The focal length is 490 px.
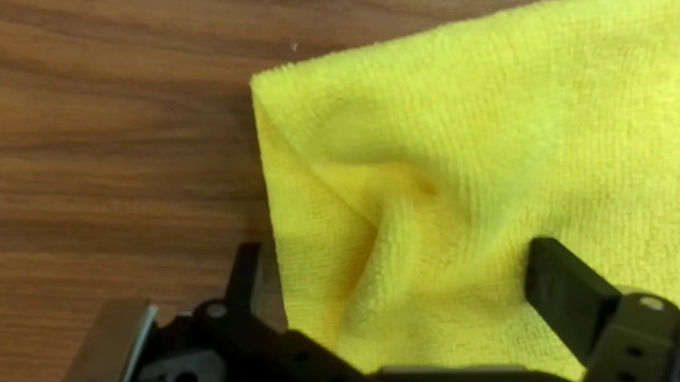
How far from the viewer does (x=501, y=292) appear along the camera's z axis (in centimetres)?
16.1

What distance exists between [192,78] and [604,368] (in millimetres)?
126

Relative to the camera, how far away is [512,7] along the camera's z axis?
0.148m

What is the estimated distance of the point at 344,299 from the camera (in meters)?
0.159

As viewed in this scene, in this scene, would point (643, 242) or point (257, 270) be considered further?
point (643, 242)

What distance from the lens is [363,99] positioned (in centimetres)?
13.7

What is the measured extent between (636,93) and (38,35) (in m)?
0.176

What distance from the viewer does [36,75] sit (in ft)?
0.469

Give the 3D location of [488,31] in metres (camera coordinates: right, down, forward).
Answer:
(0.041, -0.044, 0.139)

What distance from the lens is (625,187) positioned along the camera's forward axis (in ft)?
0.506

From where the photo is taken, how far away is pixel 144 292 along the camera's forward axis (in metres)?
0.159

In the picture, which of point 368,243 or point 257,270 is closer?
point 257,270

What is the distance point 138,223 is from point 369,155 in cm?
7.6

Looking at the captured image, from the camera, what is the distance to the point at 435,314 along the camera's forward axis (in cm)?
16.0

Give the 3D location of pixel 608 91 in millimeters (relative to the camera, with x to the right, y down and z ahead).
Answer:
(79, -29, 149)

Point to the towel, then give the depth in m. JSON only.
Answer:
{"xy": [501, 111], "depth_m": 0.143}

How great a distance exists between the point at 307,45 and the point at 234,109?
0.029m
